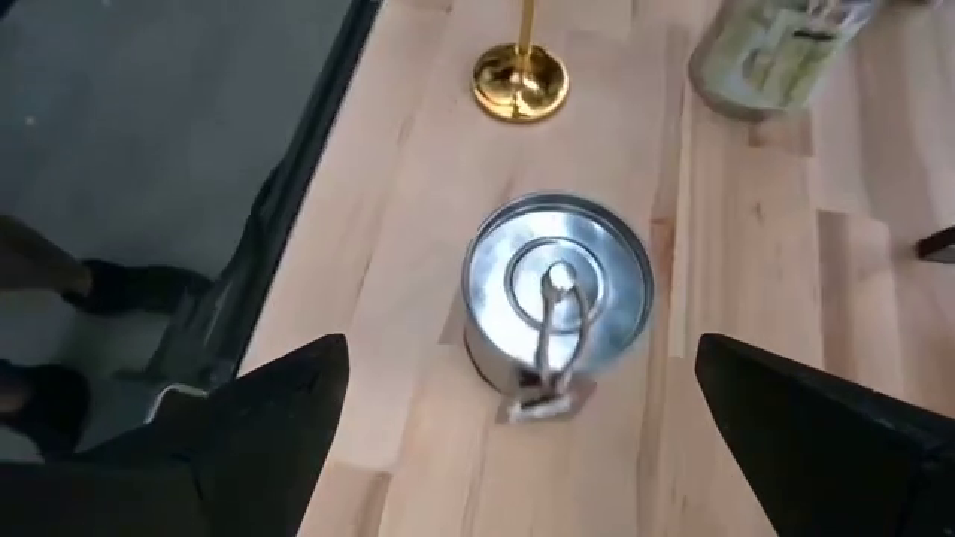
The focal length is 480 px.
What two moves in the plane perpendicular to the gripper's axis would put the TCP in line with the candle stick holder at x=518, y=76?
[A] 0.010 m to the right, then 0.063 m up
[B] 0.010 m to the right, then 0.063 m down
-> A
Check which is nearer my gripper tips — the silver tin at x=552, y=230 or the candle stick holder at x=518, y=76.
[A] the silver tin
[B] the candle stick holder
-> A
